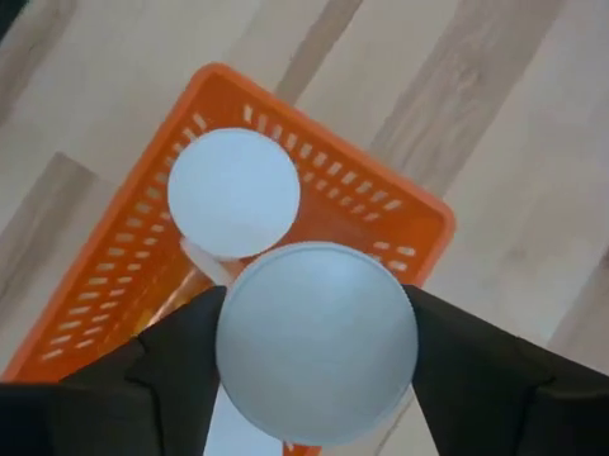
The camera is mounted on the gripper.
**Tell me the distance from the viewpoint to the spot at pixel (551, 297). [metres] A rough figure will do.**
0.22 m.

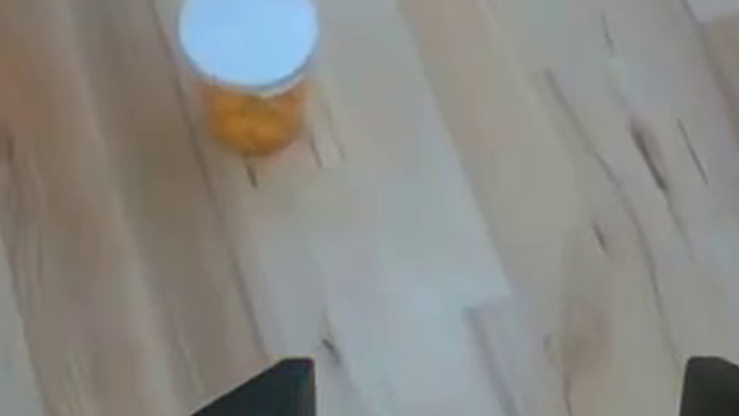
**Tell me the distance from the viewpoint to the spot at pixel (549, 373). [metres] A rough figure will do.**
0.32 m.

